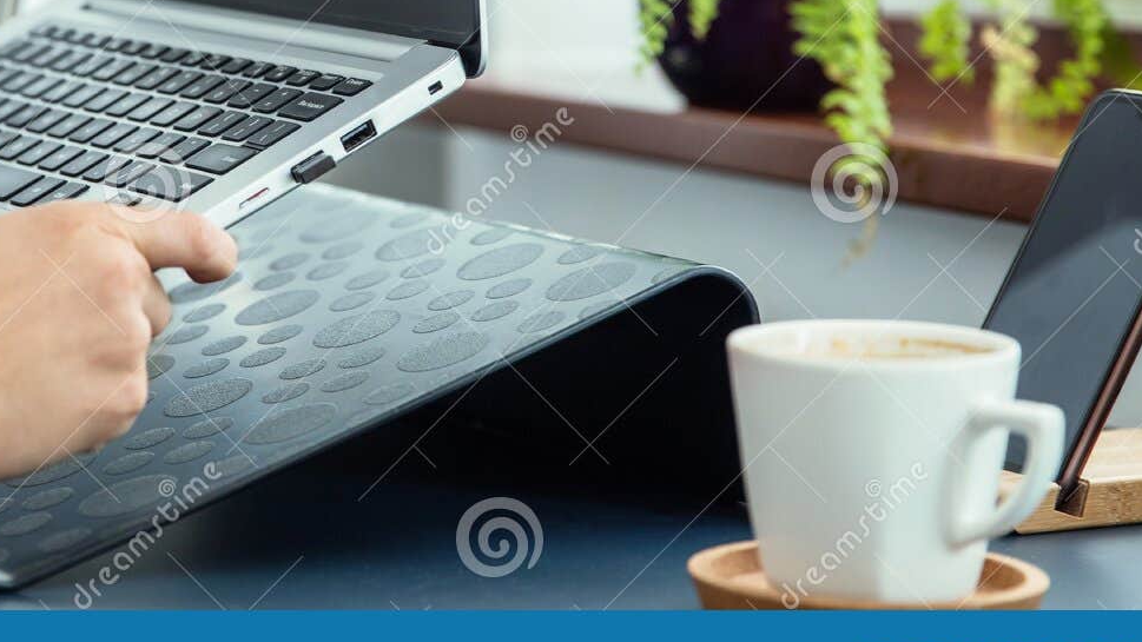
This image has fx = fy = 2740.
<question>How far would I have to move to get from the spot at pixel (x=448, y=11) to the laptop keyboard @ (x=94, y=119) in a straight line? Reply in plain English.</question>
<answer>I get 136 mm.</answer>
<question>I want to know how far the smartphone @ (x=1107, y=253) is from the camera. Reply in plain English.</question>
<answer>Its depth is about 853 mm.</answer>
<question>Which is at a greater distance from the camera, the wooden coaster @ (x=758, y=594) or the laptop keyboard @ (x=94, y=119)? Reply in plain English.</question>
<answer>The laptop keyboard is the farther one.</answer>
